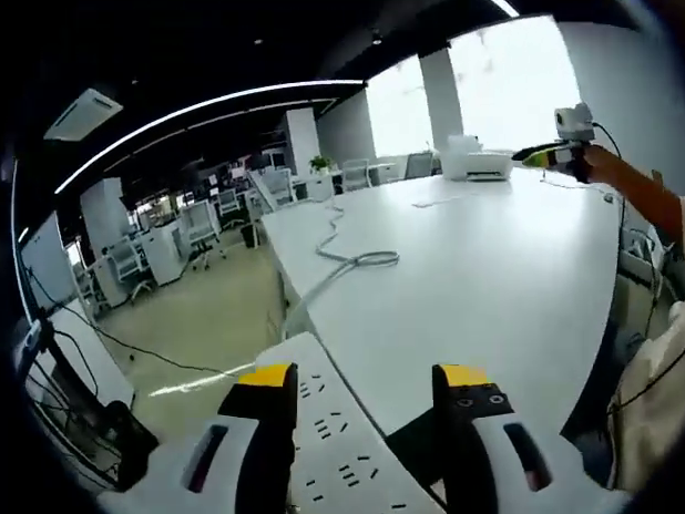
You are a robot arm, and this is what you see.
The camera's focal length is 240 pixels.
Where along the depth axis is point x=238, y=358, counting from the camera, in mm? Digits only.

1247

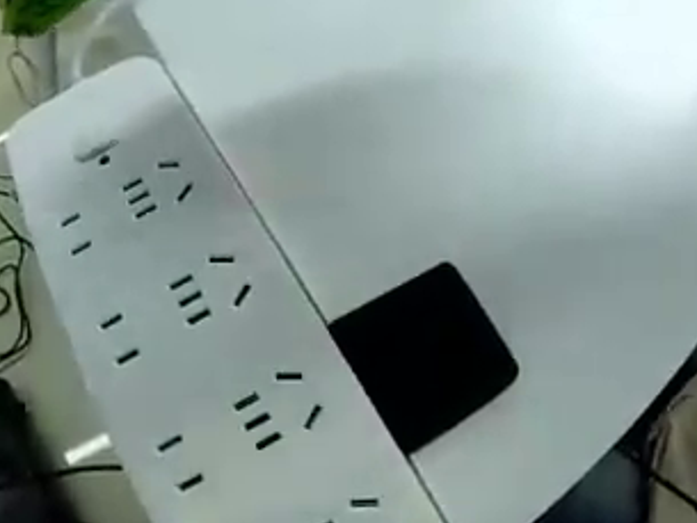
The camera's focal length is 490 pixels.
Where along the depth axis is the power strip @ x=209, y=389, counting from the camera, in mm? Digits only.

128

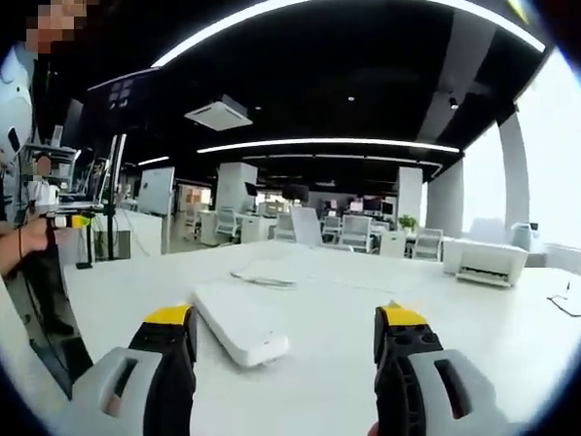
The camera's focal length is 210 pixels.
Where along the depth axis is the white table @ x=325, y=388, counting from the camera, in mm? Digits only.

169

